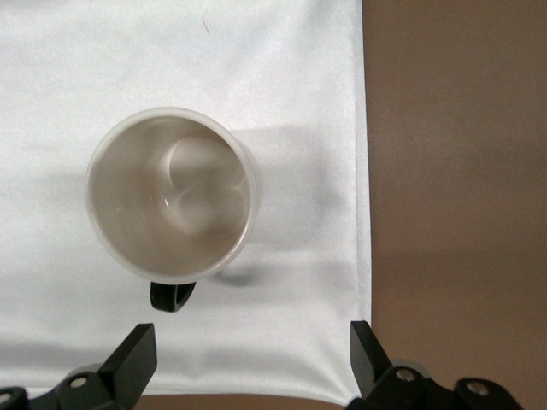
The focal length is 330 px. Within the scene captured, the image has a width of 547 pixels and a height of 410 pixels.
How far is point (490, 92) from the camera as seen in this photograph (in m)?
0.244

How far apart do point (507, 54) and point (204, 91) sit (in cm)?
22.6

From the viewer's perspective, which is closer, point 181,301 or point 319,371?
point 181,301

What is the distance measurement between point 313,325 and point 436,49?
228mm

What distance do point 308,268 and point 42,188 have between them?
8.84 inches

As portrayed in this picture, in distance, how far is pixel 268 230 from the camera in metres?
0.258

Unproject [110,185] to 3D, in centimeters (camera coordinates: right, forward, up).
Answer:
(-10.4, 20.7, 1.3)

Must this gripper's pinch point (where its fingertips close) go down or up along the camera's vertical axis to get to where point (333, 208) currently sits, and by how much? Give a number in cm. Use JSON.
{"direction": "up", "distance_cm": 5.8}

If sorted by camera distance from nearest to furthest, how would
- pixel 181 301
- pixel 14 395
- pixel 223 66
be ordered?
1. pixel 14 395
2. pixel 181 301
3. pixel 223 66

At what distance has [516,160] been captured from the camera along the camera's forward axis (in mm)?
248

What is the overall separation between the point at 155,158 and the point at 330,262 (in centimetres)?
15.6

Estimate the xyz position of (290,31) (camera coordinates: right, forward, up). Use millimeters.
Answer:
(11, 242, 129)

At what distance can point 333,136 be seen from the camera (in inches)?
9.71

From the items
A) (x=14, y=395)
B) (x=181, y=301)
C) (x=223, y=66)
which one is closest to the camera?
(x=14, y=395)

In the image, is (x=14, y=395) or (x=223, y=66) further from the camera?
(x=223, y=66)

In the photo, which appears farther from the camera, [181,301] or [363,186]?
[363,186]

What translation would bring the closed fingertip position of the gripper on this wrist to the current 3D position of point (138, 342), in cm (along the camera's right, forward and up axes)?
(-4.4, -3.3, 0.6)

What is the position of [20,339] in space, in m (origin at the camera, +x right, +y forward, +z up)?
(-0.214, 0.275, -0.112)

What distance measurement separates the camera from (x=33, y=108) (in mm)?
261

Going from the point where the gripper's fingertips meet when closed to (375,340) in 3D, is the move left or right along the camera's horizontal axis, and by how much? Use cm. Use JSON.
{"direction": "right", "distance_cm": 5.0}

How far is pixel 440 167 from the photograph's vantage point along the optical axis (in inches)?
9.88

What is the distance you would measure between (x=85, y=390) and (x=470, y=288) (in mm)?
265

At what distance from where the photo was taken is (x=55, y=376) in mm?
276

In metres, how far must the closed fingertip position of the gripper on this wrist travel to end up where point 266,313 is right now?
0.100

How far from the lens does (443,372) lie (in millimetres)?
267

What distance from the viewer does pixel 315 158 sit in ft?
0.819

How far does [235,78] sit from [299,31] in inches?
2.28
